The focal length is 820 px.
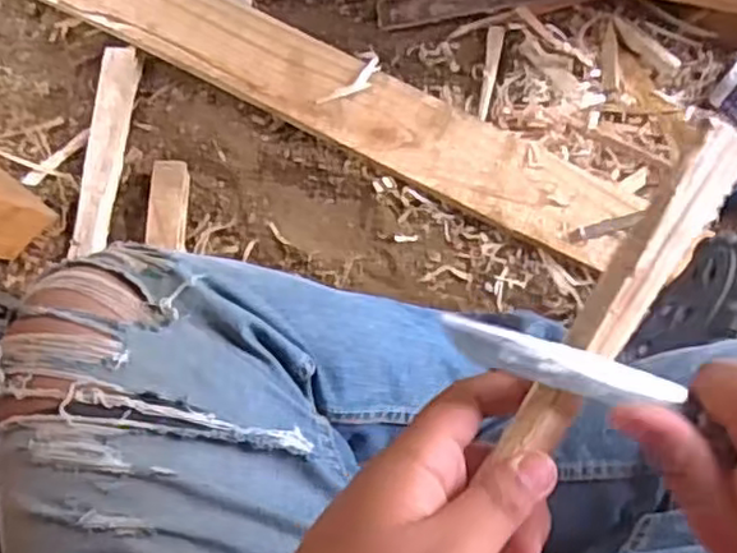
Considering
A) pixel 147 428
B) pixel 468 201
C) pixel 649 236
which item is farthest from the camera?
pixel 468 201

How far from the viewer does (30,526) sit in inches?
18.31

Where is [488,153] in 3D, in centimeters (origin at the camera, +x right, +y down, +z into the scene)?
(12.4, -12.5, 85.2)

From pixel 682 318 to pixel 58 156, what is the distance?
62.8 centimetres

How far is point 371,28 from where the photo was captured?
2.989ft

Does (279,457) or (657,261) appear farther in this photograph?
(279,457)

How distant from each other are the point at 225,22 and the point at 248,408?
517 mm

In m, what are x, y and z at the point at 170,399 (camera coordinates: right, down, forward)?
(-0.116, 0.073, 0.483)

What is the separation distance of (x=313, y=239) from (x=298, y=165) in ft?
0.269

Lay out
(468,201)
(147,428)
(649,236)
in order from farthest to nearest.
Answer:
(468,201) > (147,428) > (649,236)

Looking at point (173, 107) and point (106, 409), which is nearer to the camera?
point (106, 409)

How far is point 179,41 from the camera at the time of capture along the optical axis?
0.872m

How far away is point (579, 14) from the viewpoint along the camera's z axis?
0.920 metres

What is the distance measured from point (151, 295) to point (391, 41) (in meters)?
0.508

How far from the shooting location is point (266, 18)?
89.1 cm

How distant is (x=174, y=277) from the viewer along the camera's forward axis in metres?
0.521

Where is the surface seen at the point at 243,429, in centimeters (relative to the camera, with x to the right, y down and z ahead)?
(-7.5, 9.2, 48.8)

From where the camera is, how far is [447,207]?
0.853 metres

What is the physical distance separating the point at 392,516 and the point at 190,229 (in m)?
0.589

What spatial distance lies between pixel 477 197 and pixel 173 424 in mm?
460

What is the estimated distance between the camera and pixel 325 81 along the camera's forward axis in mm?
871

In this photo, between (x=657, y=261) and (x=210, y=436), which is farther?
(x=210, y=436)

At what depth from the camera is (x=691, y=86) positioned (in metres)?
0.907
